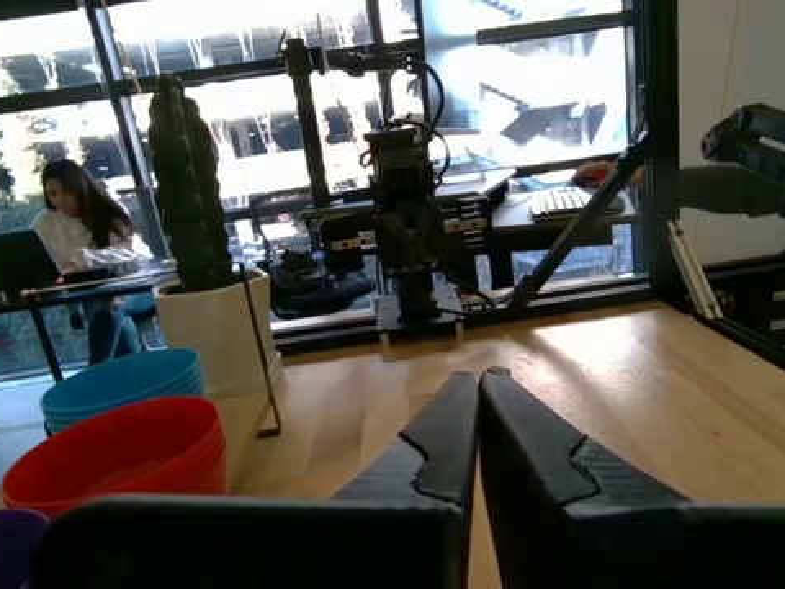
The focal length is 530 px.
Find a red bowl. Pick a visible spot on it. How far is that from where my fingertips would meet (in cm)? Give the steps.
Where the fingertips would meet: at (475, 392), depth ≈ 11.0 cm
Red bowl: at (139, 449), depth ≈ 37.4 cm
Ahead = object depth - fingertip depth = 37.4 - 11.0 = 26.4 cm
Right of the fingertips ≈ -21.5 cm
Down from the fingertips ≈ 8.7 cm
Straight-line distance = √(ahead² + right² + down²) = √(26.4² + (-21.5)² + 8.7²) = 35.1 cm
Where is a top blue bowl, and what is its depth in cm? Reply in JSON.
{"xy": [118, 382], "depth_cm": 47.1}
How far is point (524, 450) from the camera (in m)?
0.069
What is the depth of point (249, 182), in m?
3.321
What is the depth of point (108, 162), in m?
3.207
